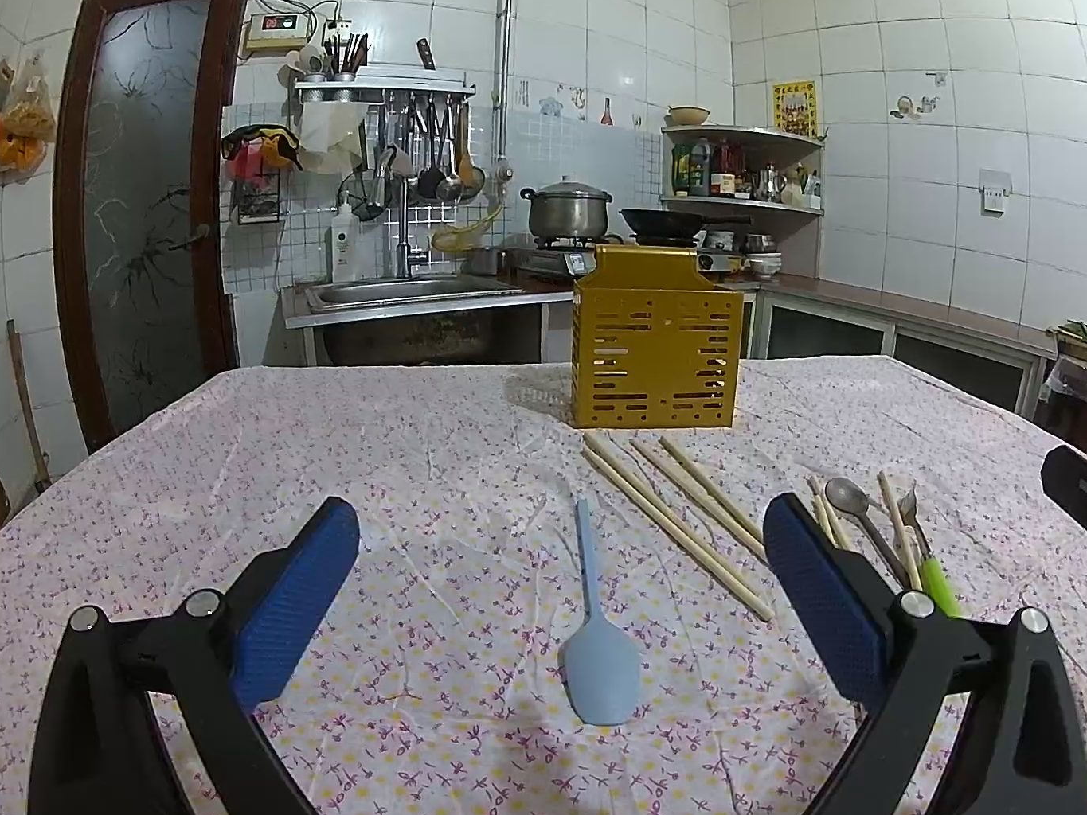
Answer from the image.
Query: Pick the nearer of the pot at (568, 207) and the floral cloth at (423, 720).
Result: floral cloth
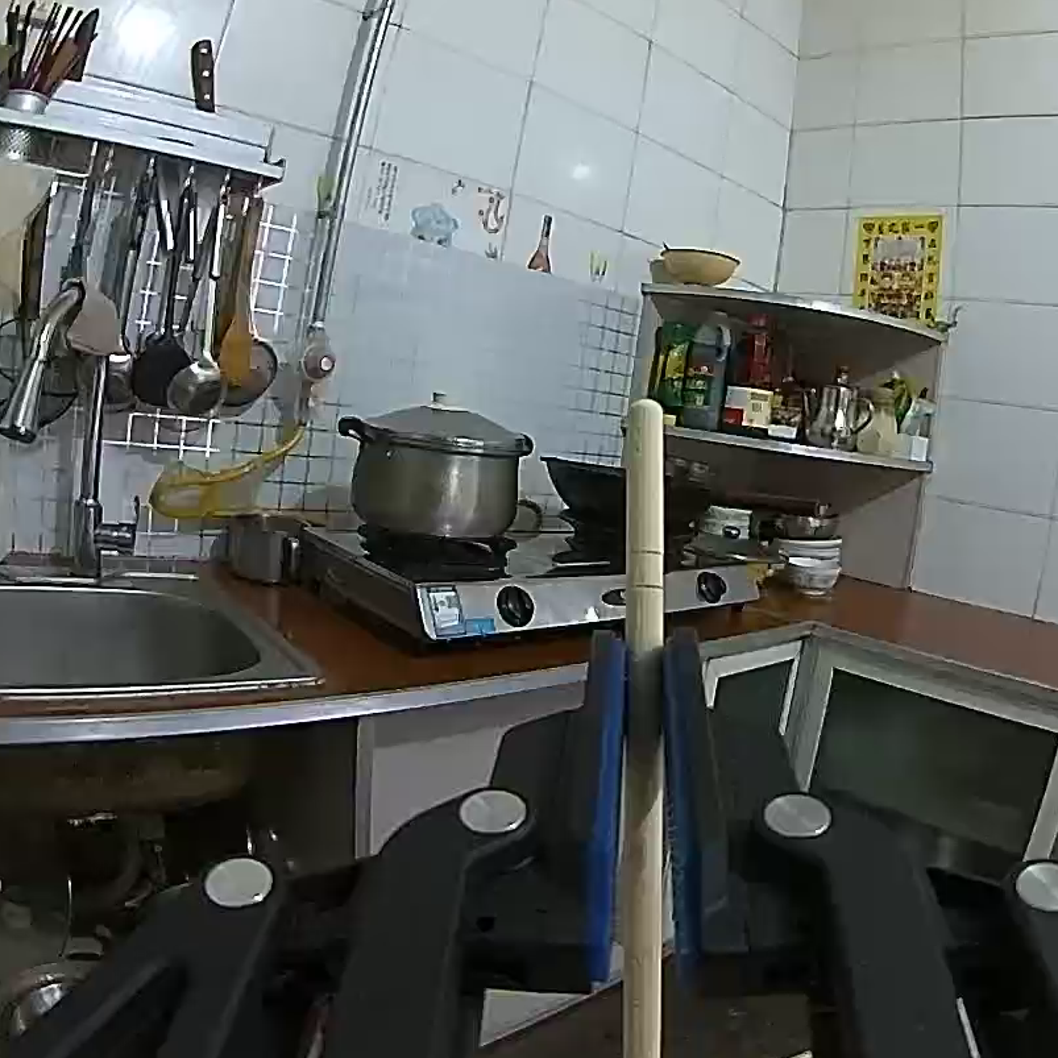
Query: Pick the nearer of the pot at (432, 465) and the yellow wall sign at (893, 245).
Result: pot
